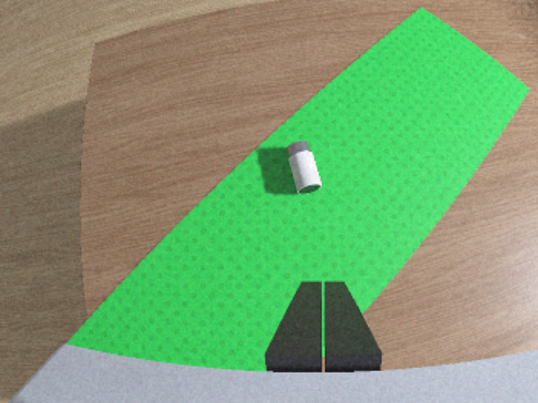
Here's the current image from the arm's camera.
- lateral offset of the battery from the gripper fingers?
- 1.8 cm to the left
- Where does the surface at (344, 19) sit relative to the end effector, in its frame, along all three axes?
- 3.2 cm to the right, 19.2 cm up, 40.0 cm forward
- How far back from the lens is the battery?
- 36.3 cm
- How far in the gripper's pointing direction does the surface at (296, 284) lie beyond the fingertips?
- 20.9 cm
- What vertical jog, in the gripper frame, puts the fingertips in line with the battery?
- 0.4 cm up
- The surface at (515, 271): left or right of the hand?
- right
